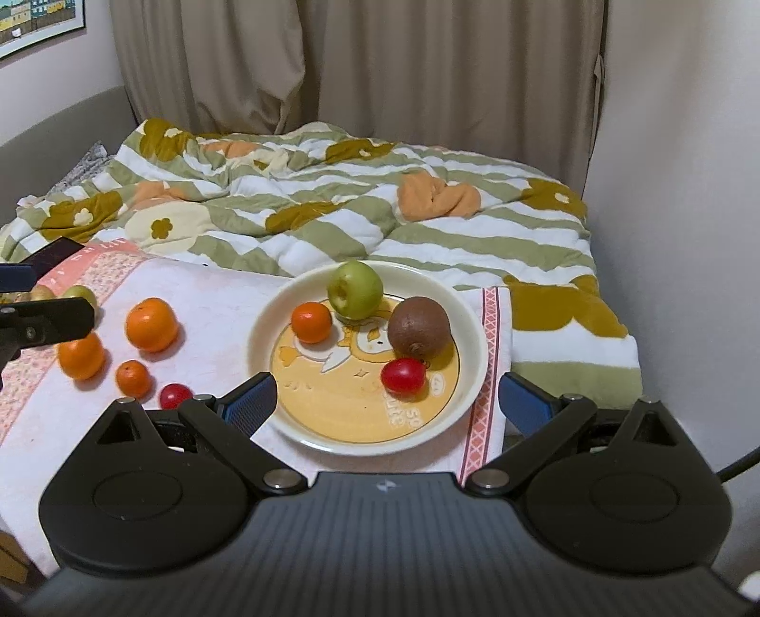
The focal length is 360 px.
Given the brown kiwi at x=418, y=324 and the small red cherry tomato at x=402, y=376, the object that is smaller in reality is the small red cherry tomato.
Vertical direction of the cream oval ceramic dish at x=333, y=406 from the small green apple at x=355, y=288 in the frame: down
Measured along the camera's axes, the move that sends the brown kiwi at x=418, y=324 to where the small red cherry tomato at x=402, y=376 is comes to 1.3 cm left, 3.8 cm down and 1.9 cm back.
